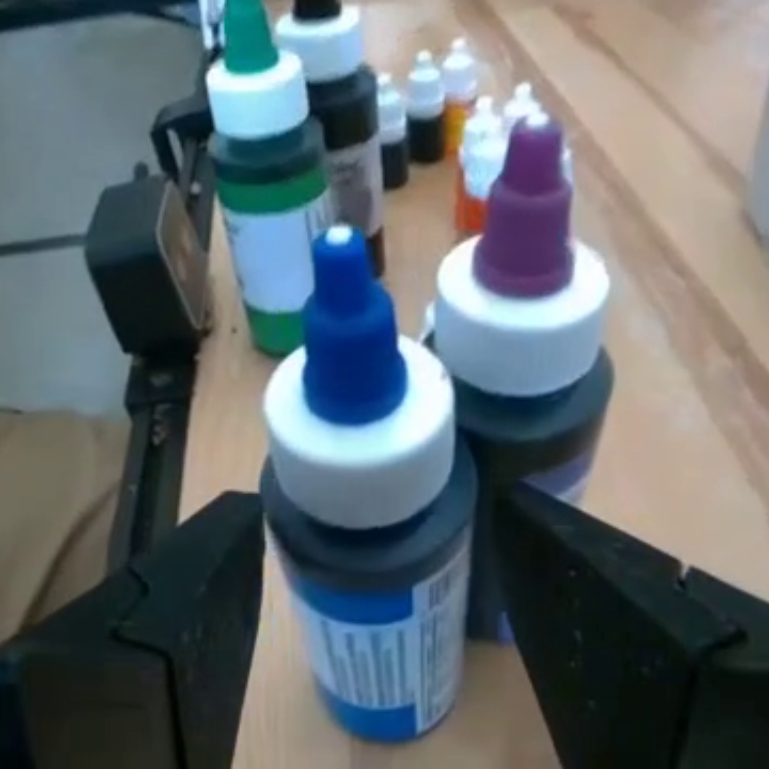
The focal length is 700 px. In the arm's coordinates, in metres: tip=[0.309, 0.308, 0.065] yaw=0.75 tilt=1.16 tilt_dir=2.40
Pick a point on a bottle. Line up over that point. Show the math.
Bottle: at (368, 471)
Spot straight below the gripper: (380, 509)
Error right in the picture ~ 0.000 m
Error up in the picture ~ -0.007 m, ignoring height (the point only appears above the landing spot because of the viewpoint)
Picture right, in the arm's axes = (cos(yaw), sin(yaw)) = (cos(0.75), sin(0.75)) = (0.732, 0.682)
Picture up, in the arm's axes = (-sin(yaw), cos(yaw)) = (-0.682, 0.732)
Move = error right * picture right + error up * picture up = 0.000 * (0.732, 0.682) + (-0.007) * (-0.682, 0.732) = (0.005, -0.005) m
New position = tip + move = (0.309, 0.308) + (0.005, -0.005) = (0.314, 0.303) m
Distance to move = sqrt(0.005**2 + (-0.005)**2) = 0.007 m
Already lined up (within 0.02 m)? 0.007 < 0.02, so yes
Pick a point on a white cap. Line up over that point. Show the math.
White cap: at (426, 77)
Spot straight below the gripper: (380, 509)
Error right in the picture ~ 0.033 m
Error up in the picture ~ 0.254 m
Picture right, in the arm's axes = (cos(yaw), sin(yaw)) = (cos(0.75), sin(0.75)) = (0.732, 0.682)
Picture up, in the arm's axes = (-sin(yaw), cos(yaw)) = (-0.682, 0.732)
Move = error right * picture right + error up * picture up = 0.033 * (0.732, 0.682) + 0.254 * (-0.682, 0.732) = (-0.149, 0.208) m
New position = tip + move = (0.309, 0.308) + (-0.149, 0.208) = (0.160, 0.516) m
Distance to move = sqrt((-0.149)**2 + 0.208**2) = 0.256 m
Already lined up (within 0.02 m)? 0.256 >= 0.02, so no
